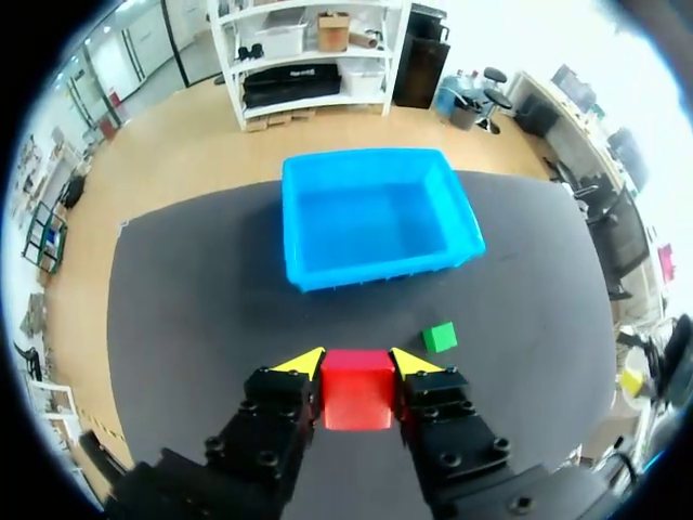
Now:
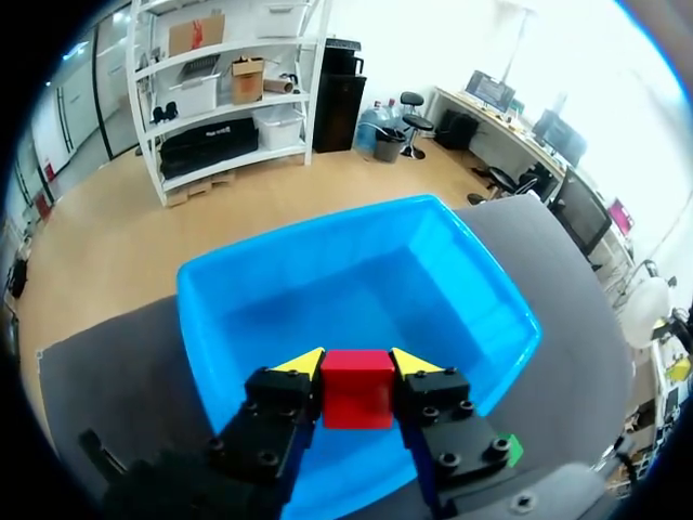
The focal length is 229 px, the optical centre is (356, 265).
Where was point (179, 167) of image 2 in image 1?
[261, 99]
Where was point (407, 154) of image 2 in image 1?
[483, 126]
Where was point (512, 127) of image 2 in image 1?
[587, 130]
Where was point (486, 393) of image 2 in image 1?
[424, 259]
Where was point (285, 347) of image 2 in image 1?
[329, 217]
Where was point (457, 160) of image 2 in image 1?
[531, 145]
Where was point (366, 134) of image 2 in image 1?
[445, 98]
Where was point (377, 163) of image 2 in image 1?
[452, 127]
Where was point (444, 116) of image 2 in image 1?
[526, 99]
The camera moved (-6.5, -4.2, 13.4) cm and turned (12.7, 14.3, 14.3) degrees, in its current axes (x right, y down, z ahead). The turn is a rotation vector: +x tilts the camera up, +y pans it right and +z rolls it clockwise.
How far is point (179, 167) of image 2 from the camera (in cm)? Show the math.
Match in image 1: (261, 99)
Lens distortion: too large to triangulate
Depth: about 103.7 cm
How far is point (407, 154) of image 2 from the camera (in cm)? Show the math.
Match in image 1: (483, 126)
Lens distortion: too large to triangulate
Depth: about 196.5 cm
